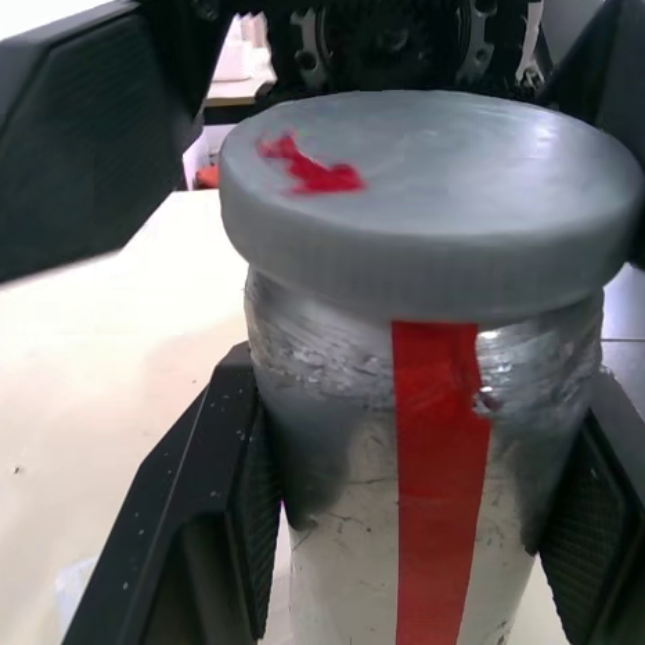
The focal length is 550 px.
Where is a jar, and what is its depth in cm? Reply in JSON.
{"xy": [432, 536], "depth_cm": 6.5}
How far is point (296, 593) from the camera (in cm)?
8.8
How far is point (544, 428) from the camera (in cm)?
6.0
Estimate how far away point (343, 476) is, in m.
0.064
